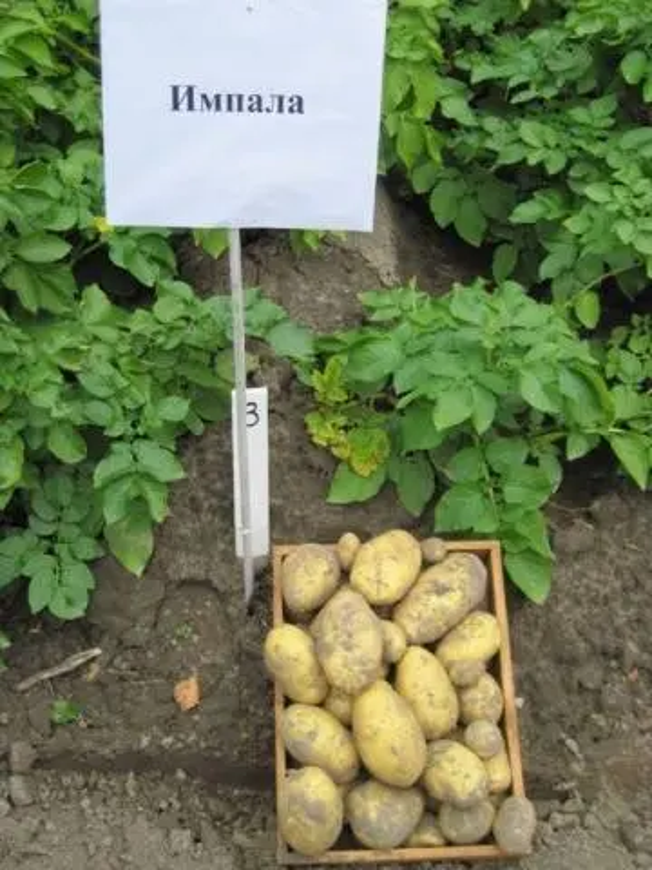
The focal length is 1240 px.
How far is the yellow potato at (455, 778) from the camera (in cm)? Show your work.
Edge pixels: (455, 740), (455, 807)
Real size ≈ 11.1 cm
Size in the image = 807 − 740 = 67 px
Distance = focal length × real size ÷ size in the image = 1240 × 11.1 ÷ 67 = 205.4 cm
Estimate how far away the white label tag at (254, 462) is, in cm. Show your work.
Edge pixels: (250, 388), (253, 559)
Real size ≈ 32.7 cm
Size in the image = √((253 − 250)² + (559 − 388)²) = 171 px
Distance = focal length × real size ÷ size in the image = 1240 × 32.7 ÷ 171 = 237.1 cm
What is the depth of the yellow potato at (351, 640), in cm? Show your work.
Edge pixels: (348, 587), (348, 695)
Real size ≈ 18.0 cm
Size in the image = 695 − 587 = 108 px
Distance = focal length × real size ÷ size in the image = 1240 × 18.0 ÷ 108 = 206.7 cm
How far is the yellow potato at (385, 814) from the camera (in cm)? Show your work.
Edge pixels: (346, 811), (424, 811)
Real size ≈ 12.9 cm
Size in the image = 424 − 346 = 78 px
Distance = focal length × real size ÷ size in the image = 1240 × 12.9 ÷ 78 = 205.1 cm
